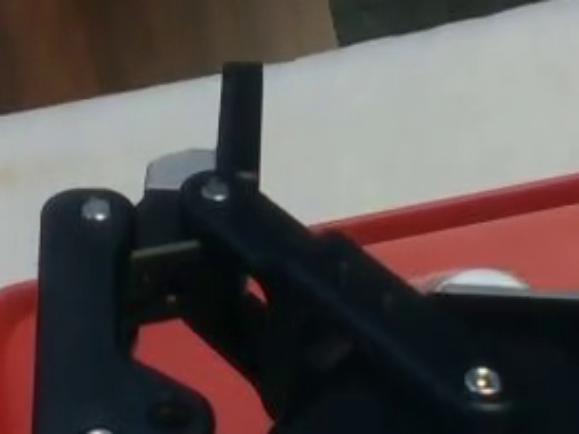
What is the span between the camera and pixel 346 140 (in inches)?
23.58

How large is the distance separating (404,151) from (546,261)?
0.272 feet

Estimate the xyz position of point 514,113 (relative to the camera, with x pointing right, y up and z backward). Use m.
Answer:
(0.105, 0.048, -0.601)

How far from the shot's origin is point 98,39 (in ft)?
2.208

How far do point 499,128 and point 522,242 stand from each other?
0.057 metres

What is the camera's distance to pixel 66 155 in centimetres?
60.1

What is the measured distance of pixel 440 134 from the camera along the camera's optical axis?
0.598 metres

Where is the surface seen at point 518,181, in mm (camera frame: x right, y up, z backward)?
(105, 17, -589)

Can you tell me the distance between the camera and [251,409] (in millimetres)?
552

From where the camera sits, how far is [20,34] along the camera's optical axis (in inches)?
26.50

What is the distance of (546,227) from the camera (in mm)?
580

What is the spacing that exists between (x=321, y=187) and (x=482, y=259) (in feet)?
0.265

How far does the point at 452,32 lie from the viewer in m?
0.616

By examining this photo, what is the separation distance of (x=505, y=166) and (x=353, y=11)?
3.039 ft

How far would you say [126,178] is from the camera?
1.956ft

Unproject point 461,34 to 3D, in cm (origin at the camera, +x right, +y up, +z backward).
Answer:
(8.2, 8.7, -61.6)

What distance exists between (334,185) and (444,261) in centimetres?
6.2
